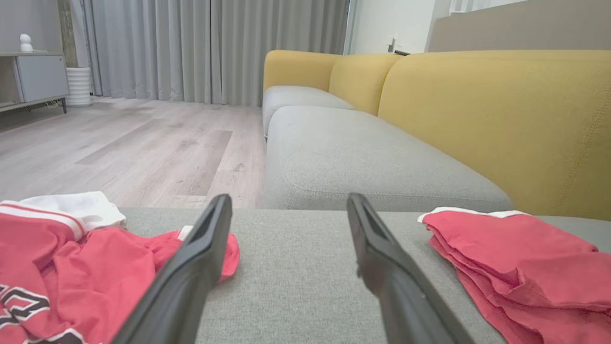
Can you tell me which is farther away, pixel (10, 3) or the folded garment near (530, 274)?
pixel (10, 3)
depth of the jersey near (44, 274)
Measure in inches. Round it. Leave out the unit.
9
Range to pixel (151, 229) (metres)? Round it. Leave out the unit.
0.34
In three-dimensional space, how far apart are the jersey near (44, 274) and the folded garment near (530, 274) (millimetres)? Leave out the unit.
431
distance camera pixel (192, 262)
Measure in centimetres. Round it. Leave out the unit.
7
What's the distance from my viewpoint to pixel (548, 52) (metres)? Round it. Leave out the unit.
0.77
